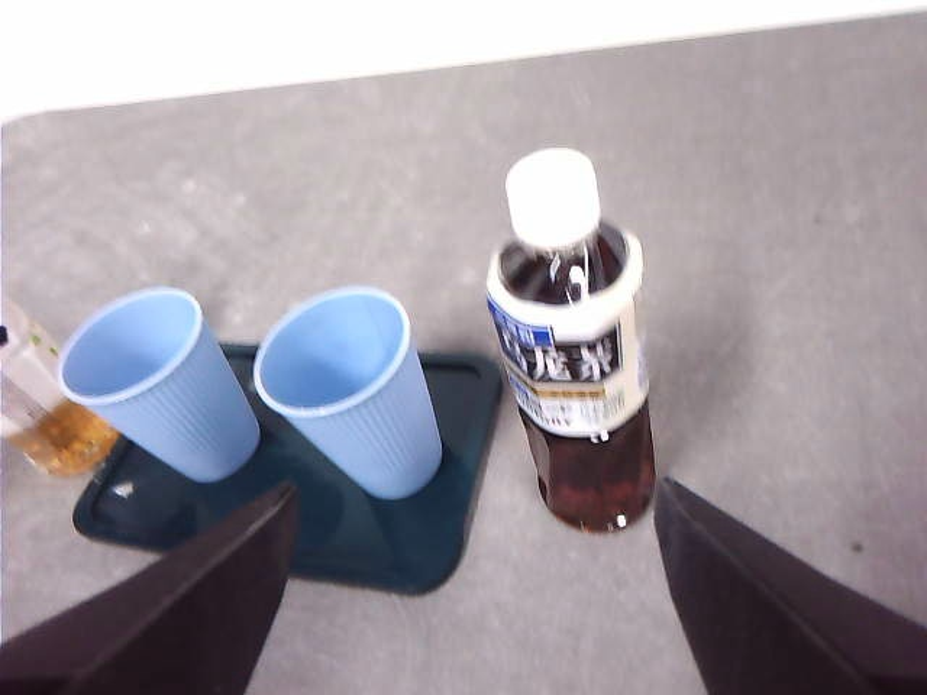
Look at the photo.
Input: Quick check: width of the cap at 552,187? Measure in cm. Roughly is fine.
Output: 3 centimeters
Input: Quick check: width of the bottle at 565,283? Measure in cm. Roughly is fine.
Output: 5 centimeters
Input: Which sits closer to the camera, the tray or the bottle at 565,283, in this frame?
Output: The bottle
